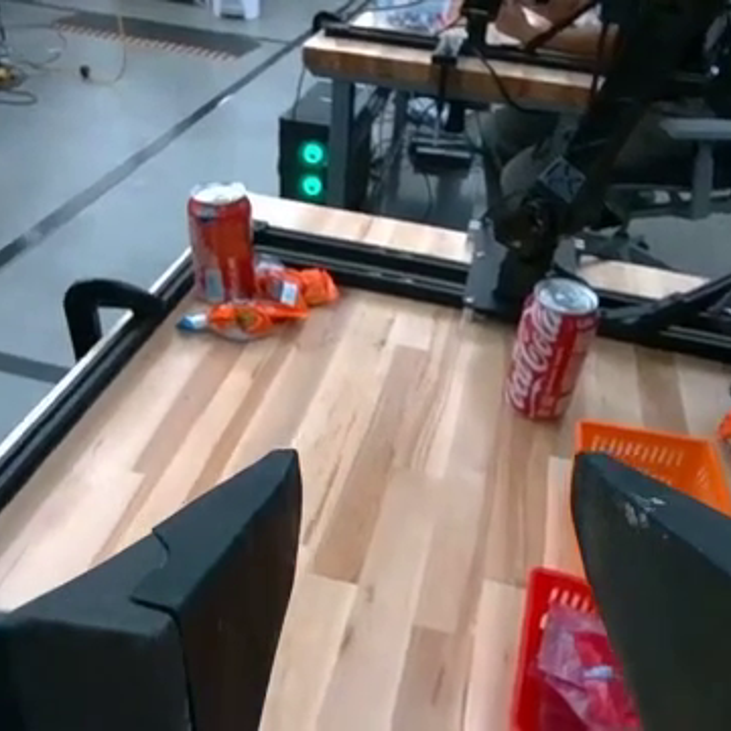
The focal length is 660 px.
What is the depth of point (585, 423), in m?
0.544
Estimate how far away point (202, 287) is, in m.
0.709
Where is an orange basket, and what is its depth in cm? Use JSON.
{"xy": [675, 457], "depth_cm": 54.9}
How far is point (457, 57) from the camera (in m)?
1.599
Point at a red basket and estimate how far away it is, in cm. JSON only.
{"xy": [553, 589], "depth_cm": 43.3}
